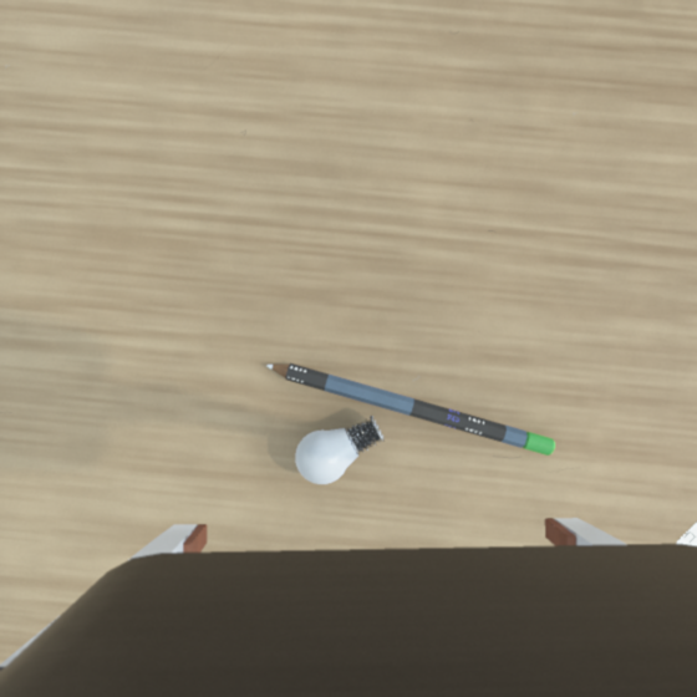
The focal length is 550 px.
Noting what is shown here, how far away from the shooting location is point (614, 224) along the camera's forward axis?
0.225 metres

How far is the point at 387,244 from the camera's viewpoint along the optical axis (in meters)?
0.227

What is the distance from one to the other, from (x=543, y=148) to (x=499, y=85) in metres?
0.032

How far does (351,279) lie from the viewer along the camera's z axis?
0.746ft

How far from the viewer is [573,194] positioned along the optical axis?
0.740ft

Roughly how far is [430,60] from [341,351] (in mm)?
126

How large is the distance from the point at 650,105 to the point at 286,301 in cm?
16.9

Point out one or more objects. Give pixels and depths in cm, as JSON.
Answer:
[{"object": "bulb", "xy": [334, 451], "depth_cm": 20.9}, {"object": "pencil", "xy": [416, 408], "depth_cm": 22.0}]

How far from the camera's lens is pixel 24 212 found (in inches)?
9.08

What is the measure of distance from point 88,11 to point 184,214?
9.4 centimetres

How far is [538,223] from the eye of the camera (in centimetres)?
22.6

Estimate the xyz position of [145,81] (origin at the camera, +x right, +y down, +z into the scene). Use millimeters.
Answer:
(-85, -112, 230)

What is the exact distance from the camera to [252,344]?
228 mm

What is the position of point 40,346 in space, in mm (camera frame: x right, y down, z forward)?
(-129, -1, 230)

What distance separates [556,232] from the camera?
0.741 feet
